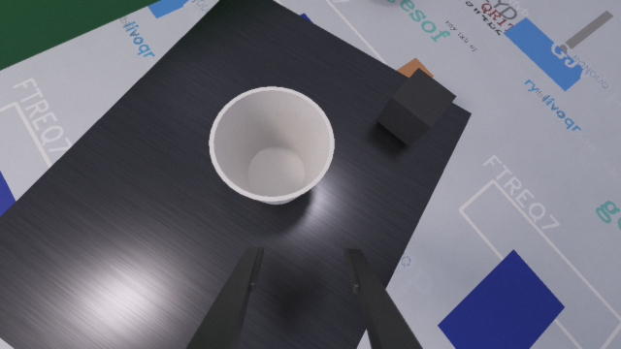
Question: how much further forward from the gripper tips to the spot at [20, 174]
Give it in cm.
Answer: 11.4 cm.

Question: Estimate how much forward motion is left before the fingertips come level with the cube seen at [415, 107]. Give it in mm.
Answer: 124 mm.

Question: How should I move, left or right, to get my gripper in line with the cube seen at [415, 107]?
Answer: Right.

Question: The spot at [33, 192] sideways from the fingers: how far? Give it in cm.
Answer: Left by 24.2 cm.

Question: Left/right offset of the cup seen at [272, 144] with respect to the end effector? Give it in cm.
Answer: Left by 3.0 cm.

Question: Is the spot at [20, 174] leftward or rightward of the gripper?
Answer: Left.

